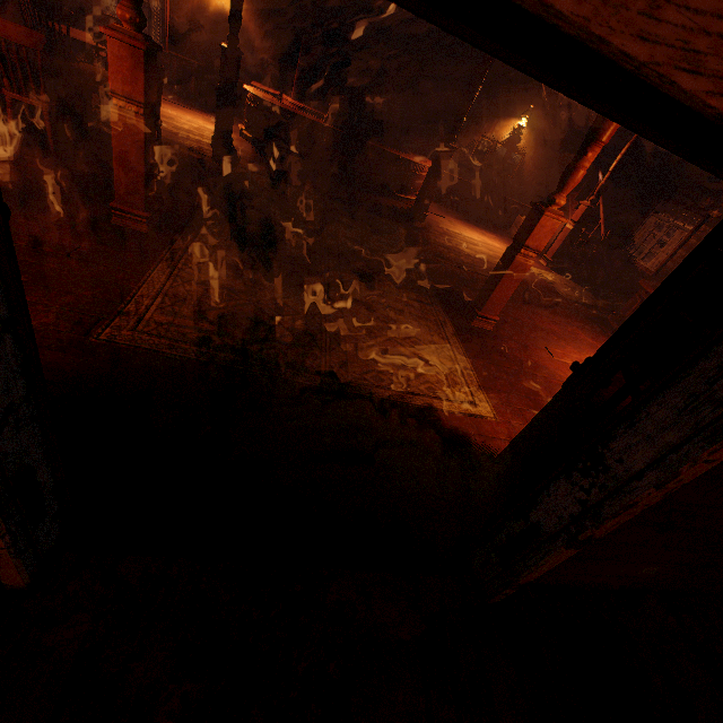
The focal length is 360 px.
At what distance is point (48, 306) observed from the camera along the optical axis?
2.69m

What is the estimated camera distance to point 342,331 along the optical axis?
3.78m

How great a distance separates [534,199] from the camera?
1130cm

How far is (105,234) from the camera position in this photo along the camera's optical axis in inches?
144

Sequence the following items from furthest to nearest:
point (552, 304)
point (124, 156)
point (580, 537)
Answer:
point (552, 304) > point (124, 156) > point (580, 537)

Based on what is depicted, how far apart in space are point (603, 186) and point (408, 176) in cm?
463

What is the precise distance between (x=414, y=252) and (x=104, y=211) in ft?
15.1

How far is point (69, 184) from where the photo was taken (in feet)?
13.6

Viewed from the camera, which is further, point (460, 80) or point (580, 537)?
point (460, 80)

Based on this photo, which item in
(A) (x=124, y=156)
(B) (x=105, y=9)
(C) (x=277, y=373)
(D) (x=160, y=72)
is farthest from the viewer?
(B) (x=105, y=9)

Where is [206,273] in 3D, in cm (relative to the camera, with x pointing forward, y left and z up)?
(369, 158, 89)

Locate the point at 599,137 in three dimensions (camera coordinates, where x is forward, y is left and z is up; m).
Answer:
(3.79, -2.49, 2.35)

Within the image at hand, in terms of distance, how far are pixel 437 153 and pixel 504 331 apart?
484 centimetres

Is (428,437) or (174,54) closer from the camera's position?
(428,437)

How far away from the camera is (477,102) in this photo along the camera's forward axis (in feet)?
31.3

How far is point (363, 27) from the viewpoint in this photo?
30.8ft

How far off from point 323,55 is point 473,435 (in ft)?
35.2

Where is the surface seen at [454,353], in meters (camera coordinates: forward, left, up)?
(4.27, -1.10, 0.10)

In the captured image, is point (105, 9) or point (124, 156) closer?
point (124, 156)

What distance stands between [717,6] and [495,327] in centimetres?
507

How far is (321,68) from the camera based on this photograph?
9.56 metres

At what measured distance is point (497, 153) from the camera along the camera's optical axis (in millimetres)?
10336

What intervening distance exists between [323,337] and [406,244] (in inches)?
154
